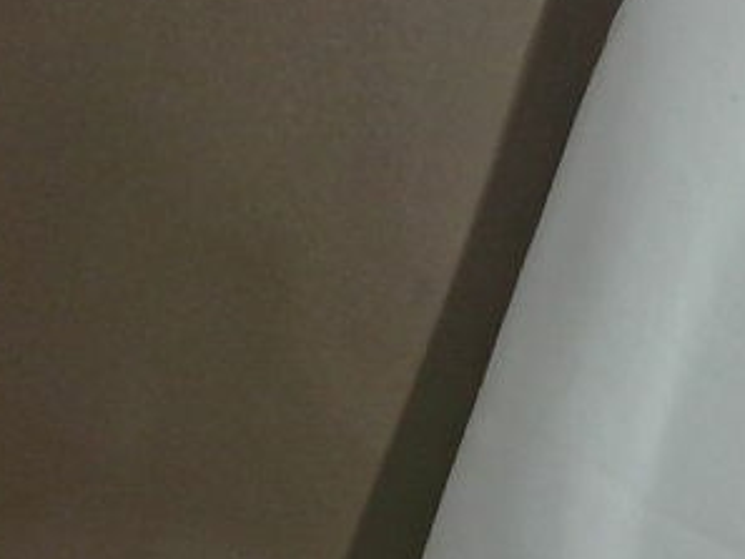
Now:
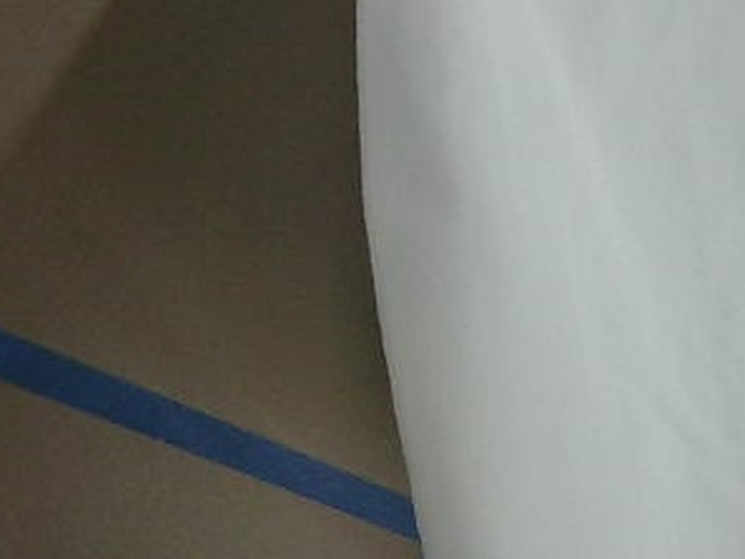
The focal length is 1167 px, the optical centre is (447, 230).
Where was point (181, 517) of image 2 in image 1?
out of view
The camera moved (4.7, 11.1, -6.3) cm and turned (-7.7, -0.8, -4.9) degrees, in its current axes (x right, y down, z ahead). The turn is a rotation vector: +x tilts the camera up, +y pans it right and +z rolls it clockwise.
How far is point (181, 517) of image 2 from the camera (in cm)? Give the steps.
In image 1: out of view, so can't triangulate
Depth by eye ≈ 27.5 cm
